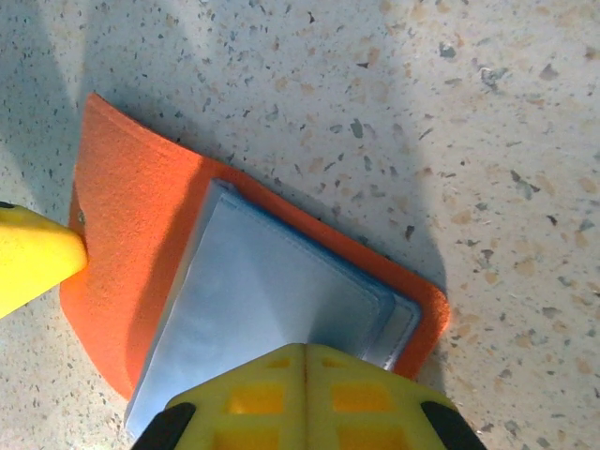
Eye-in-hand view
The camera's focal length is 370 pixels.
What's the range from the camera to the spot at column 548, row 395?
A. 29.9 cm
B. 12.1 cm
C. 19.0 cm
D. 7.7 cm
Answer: D.
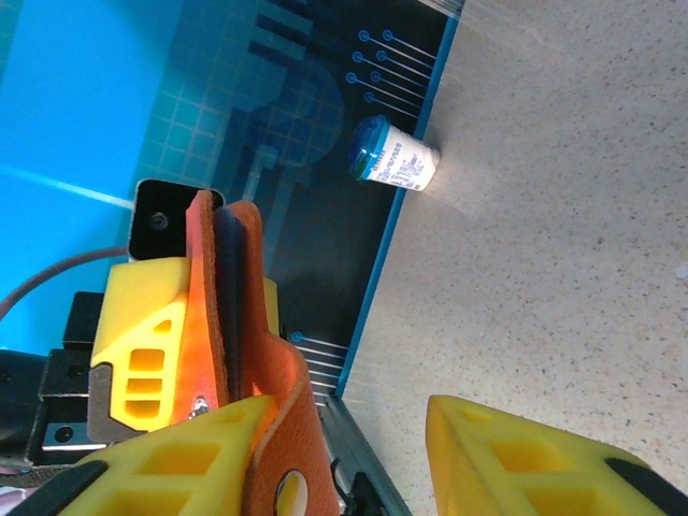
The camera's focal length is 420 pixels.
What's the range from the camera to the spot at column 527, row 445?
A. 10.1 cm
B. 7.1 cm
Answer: B.
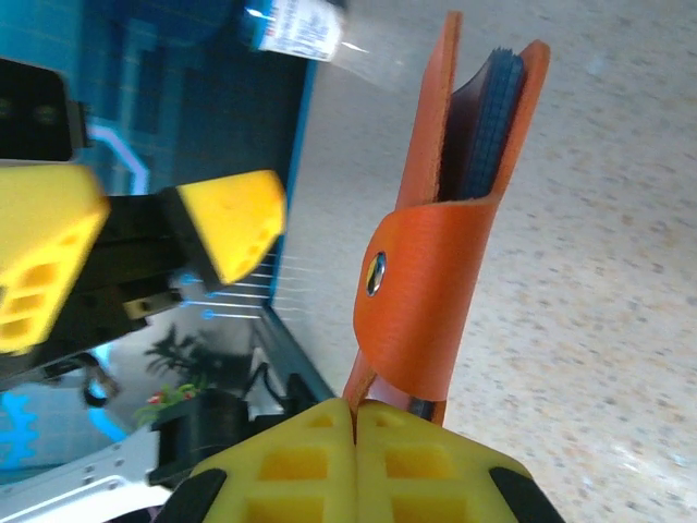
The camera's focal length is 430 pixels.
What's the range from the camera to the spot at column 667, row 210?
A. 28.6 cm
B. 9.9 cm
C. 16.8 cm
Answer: C.
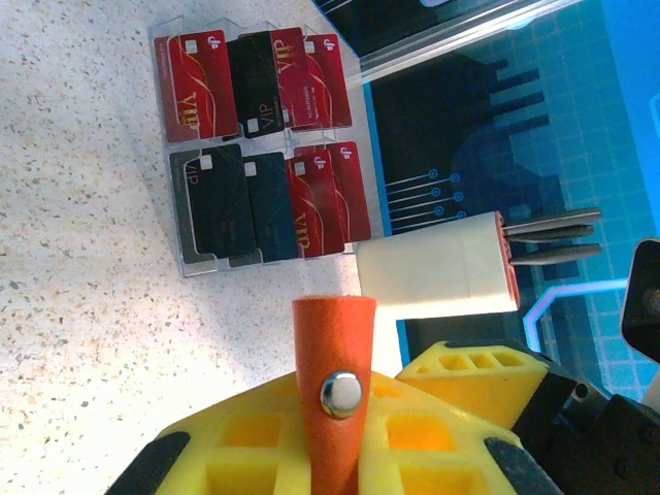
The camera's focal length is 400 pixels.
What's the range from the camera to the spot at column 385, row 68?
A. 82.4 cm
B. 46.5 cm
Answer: A.
